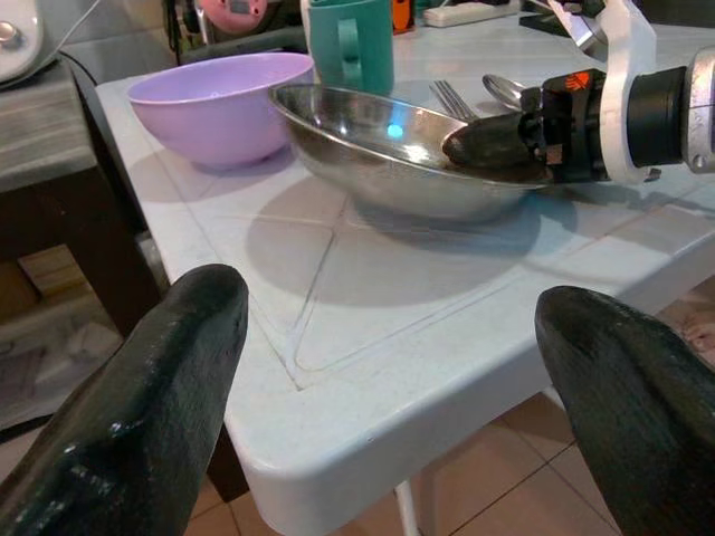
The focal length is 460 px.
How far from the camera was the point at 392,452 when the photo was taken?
0.559ft

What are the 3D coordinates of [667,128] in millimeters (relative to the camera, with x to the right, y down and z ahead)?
(142, -64, 209)

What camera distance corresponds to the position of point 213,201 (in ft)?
1.043

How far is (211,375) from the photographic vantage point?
3.14 inches

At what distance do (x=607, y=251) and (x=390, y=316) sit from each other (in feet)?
0.375

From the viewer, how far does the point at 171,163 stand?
1.266 feet

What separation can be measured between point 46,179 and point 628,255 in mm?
488

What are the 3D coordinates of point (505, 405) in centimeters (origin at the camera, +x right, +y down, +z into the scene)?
(6.3, 6.0, 19.7)

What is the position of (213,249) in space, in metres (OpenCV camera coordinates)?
(-0.085, -0.011, 0.267)

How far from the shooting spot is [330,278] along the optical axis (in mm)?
231

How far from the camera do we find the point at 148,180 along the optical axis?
36.4 centimetres

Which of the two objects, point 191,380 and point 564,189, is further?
point 564,189

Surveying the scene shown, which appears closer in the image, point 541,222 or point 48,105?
point 541,222

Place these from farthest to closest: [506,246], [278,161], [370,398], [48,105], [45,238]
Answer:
[48,105] → [45,238] → [278,161] → [506,246] → [370,398]

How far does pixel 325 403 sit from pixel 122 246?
433 millimetres

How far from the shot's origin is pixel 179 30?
90.6 centimetres

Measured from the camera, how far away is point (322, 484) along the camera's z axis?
0.160 metres

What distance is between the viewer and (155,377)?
0.062 meters

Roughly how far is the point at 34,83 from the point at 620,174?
2.747 feet

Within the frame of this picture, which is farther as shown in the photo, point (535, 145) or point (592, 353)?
point (535, 145)

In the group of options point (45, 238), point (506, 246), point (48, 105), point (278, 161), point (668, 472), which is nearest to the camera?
point (668, 472)

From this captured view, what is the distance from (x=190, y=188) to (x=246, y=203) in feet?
0.202

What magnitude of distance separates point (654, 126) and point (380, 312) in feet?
0.507
